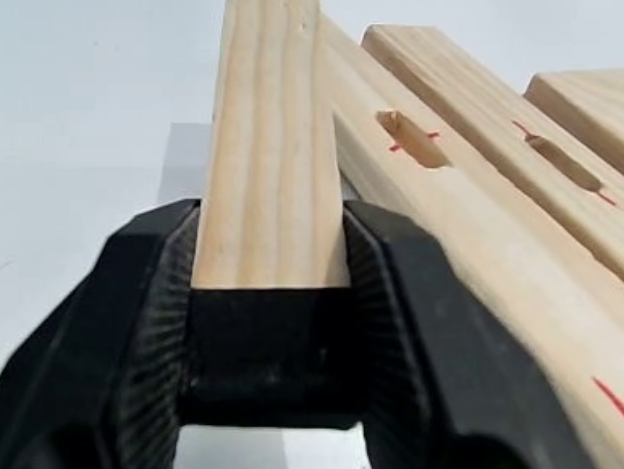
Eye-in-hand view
In this photo, of the spot at pixel [553, 270] and the spot at pixel [356, 125], the one closer to the camera is the spot at pixel [553, 270].
From where the picture was taken, the spot at pixel [220, 324] is about 3.4 inches away.
The spot at pixel [417, 202] lies at roughly 5.5 inches from the camera.
Measured from the camera, the spot at pixel [240, 170] is 4.3 inches away.
The z-distance from the camera to the spot at pixel [115, 138] is 7.2 inches.
